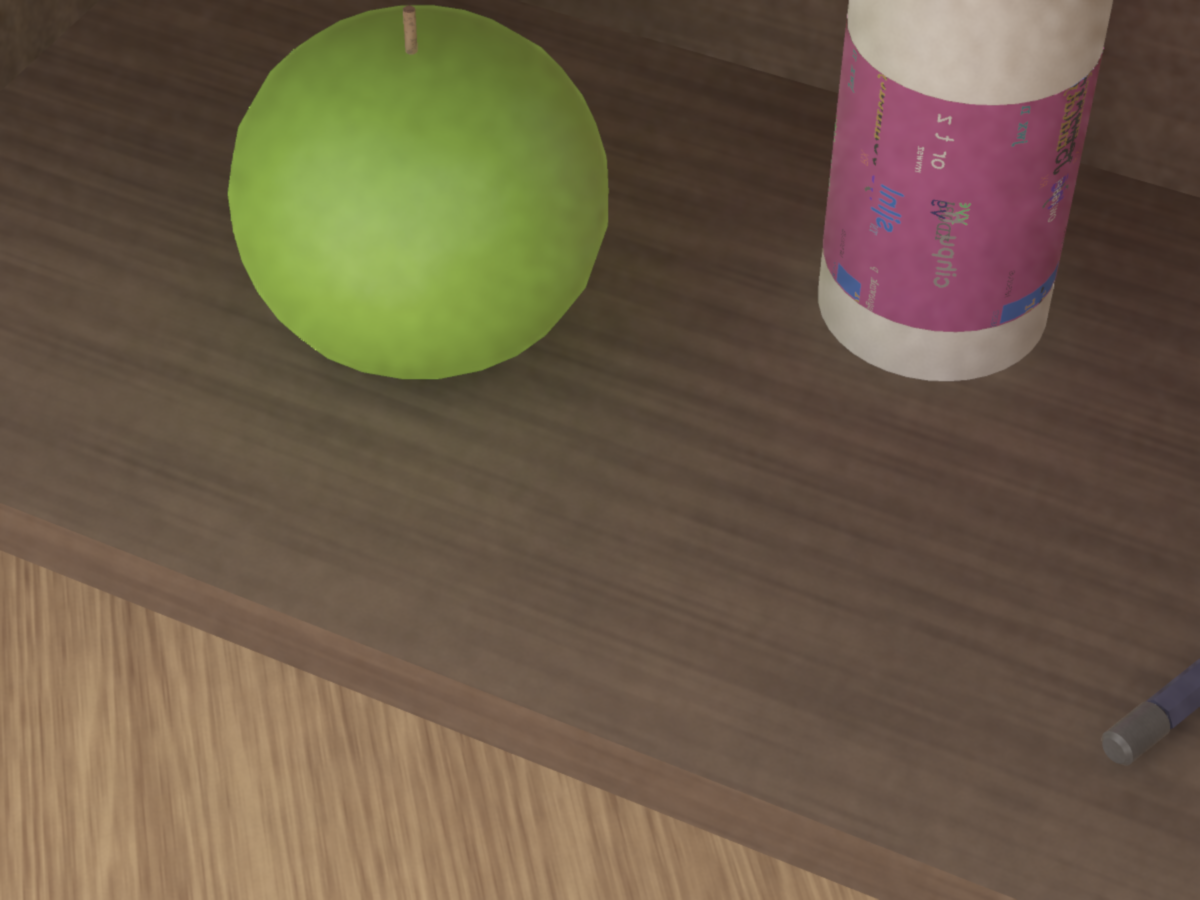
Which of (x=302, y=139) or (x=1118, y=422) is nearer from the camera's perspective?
(x=302, y=139)

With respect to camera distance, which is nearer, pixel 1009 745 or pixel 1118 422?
pixel 1009 745

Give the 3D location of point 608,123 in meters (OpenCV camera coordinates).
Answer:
(0.002, -0.082, 0.568)

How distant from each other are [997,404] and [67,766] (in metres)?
0.213

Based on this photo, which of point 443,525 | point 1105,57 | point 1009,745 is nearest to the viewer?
point 1009,745

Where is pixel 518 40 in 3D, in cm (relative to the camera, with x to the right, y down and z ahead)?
(-1.7, -8.6, 47.7)

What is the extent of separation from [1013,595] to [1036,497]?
1.12 inches

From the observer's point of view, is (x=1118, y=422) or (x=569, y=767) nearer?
(x=569, y=767)

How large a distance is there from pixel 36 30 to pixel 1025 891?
336 millimetres

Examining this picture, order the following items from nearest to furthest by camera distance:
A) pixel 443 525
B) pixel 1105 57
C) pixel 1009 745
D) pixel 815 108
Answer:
pixel 1009 745 < pixel 443 525 < pixel 1105 57 < pixel 815 108

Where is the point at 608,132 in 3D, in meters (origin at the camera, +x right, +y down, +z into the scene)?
(0.002, -0.079, 0.566)

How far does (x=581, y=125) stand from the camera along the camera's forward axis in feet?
1.554

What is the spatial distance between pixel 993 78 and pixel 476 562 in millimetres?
143

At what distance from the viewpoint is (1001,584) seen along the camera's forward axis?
46.4 centimetres

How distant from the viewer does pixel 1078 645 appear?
0.453 metres

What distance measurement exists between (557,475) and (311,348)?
68mm

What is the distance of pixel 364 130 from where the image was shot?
1.483ft

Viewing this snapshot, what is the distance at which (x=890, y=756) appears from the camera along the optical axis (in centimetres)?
43.3

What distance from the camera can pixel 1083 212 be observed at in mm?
546

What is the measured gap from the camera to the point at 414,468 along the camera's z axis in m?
0.485

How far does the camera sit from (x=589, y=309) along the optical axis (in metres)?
0.520

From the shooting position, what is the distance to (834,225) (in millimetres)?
498

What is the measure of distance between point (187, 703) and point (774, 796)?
123 millimetres
